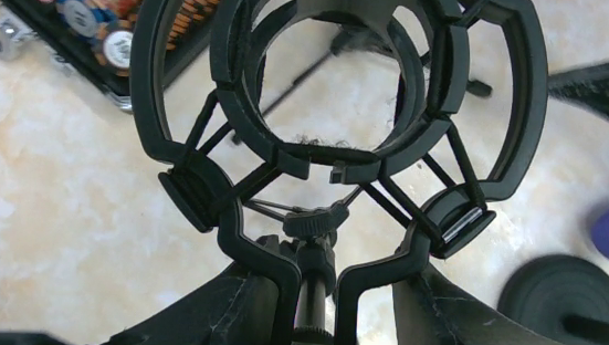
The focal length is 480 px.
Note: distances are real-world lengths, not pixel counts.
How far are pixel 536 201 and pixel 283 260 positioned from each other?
13.44 inches

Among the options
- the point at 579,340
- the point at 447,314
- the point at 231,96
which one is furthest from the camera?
the point at 579,340

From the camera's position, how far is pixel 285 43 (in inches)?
15.65

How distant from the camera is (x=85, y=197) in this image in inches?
14.72

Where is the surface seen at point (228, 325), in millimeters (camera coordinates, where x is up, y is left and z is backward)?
(-26, 13, -81)

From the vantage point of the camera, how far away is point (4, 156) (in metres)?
0.375

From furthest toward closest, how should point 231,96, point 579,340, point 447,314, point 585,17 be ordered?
point 585,17
point 579,340
point 231,96
point 447,314

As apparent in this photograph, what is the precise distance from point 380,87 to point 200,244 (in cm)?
19.3

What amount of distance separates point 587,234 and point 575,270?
0.122ft

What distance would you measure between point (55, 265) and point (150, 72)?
0.308 metres

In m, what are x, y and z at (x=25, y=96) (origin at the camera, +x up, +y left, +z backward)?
(0.058, 0.214, -0.381)

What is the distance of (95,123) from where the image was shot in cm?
38.1

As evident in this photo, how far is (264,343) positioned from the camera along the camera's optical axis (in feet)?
0.240

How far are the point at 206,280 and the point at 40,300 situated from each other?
12.2 cm

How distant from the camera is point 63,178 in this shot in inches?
14.75

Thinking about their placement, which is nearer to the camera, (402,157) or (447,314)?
(447,314)

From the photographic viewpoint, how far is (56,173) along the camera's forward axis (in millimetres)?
375

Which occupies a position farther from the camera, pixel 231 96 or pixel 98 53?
pixel 98 53

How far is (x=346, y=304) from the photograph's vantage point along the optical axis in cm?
10.8

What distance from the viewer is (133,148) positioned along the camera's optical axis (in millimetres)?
380

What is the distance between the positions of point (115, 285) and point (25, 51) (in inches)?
7.68

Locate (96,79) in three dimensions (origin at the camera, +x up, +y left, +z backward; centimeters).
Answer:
(6.5, 14.6, -34.7)
